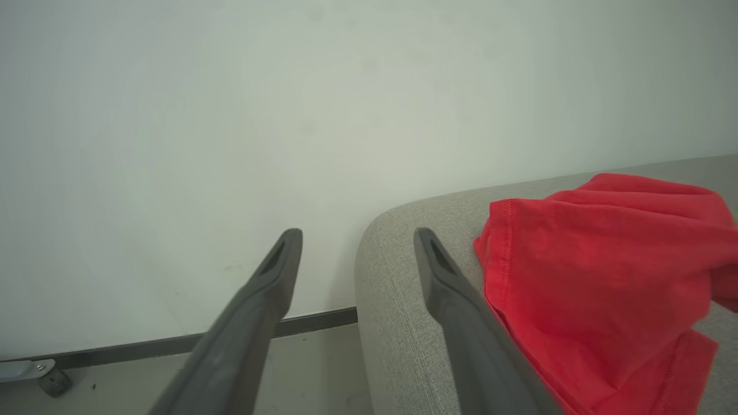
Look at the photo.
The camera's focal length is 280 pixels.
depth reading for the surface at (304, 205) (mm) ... 513
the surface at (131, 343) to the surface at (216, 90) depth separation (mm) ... 214
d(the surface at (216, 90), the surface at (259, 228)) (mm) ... 234
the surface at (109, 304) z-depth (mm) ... 558
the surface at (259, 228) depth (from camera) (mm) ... 523
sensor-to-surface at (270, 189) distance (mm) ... 490
